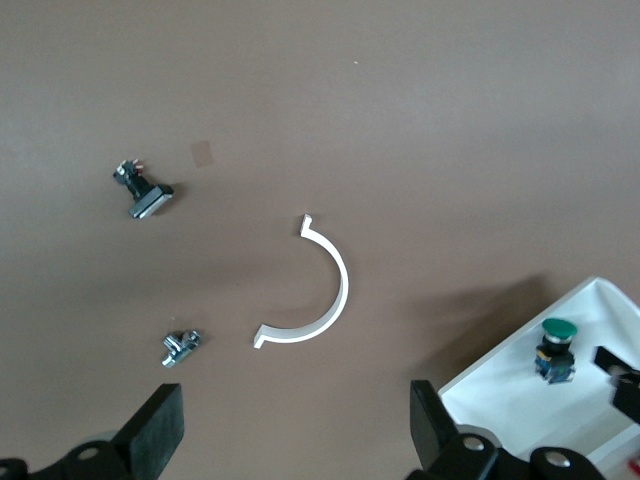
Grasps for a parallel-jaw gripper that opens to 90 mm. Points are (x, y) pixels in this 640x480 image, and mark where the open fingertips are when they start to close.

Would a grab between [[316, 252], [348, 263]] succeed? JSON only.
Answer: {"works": false, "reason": "off_balance"}

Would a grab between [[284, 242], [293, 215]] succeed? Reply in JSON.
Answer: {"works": false, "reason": "misses"}

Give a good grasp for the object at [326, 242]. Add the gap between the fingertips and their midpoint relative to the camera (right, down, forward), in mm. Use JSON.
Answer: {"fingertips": [[328, 298], [349, 306]], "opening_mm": 32, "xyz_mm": [22, 81, 538]}

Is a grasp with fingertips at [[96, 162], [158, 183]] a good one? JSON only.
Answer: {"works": false, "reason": "finger_hits_object"}

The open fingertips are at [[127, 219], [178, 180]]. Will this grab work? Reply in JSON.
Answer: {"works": true}

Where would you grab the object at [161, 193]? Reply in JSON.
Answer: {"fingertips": [[119, 212], [166, 169]]}

